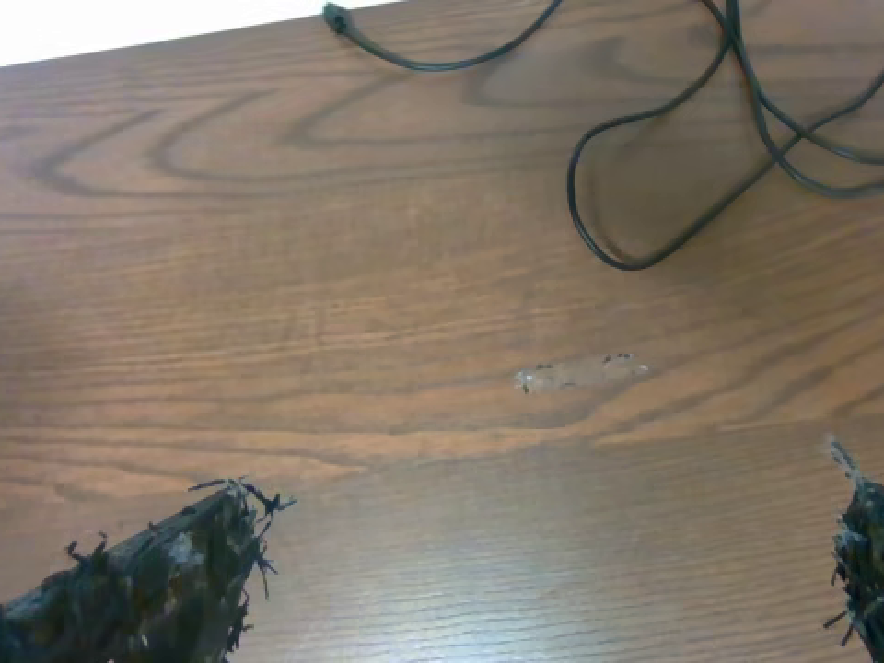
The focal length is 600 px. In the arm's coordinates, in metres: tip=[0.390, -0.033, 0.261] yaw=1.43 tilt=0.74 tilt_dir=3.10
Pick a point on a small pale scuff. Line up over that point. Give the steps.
Small pale scuff: pixel (573, 374)
Where the gripper would land: (575, 525)
Error right in the picture ≈ 0.002 m
Error up in the picture ≈ 0.089 m
Picture right, in the arm's axes = (cos(yaw), sin(yaw)) = (cos(1.43), sin(1.43)) = (0.140, 0.990)
Picture up, in the arm's axes = (-sin(yaw), cos(yaw)) = (-0.990, 0.140)
Move = error right × picture right + error up × picture up = 0.002 × (0.140, 0.990) + 0.089 × (-0.990, 0.140) = (-0.088, 0.014) m
Goal = tip + move = (0.390, -0.033) + (-0.088, 0.014) = (0.302, -0.019) m
Distance to move = √((-0.088)² + 0.014²) = 0.089 m
Lined up before the move (within 0.02 m)? 0.089 ≥ 0.02, so no
